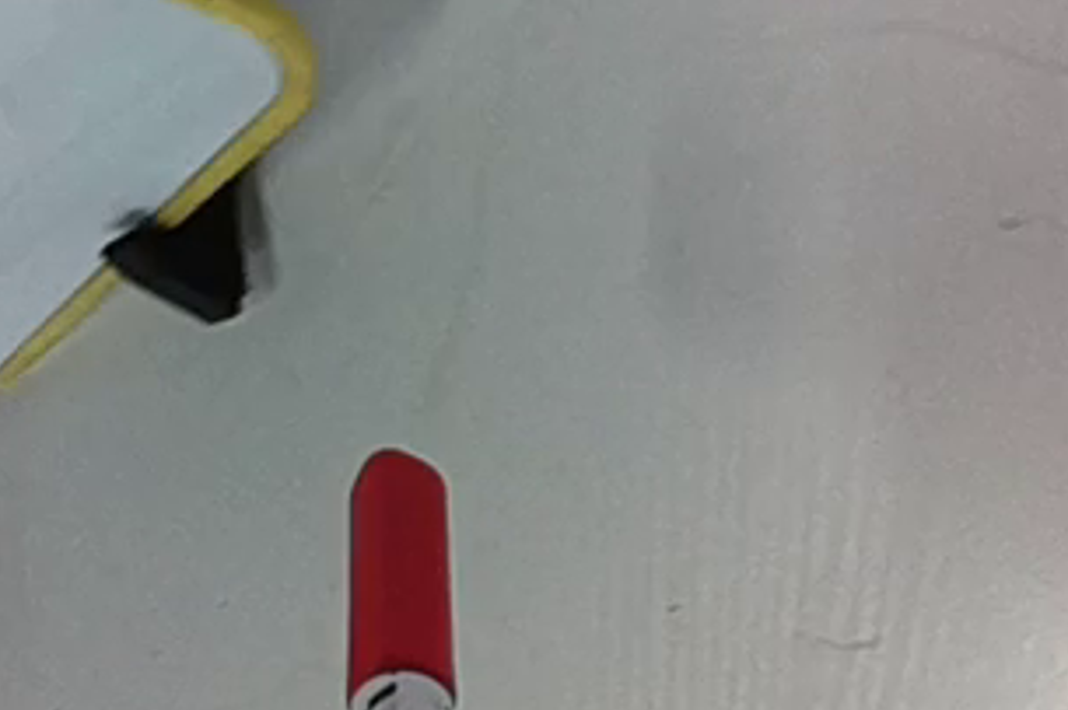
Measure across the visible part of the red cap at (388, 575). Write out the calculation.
Real span ≈ 1.1 cm
Opposite edges: (351, 575), (446, 575)
Span in pixels = 446 - 351 = 95 px
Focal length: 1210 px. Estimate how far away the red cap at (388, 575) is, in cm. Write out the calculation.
Depth = focal length * real span / span in pixels = 1210 * 1.1 / 95 = 14.0 cm
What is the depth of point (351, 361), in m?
0.26
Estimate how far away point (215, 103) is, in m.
0.21
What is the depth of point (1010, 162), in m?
0.17
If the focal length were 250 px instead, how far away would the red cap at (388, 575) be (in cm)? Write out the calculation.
Depth = focal length * real span / span in pixels = 250 * 1.1 / 95 = 2.9 cm
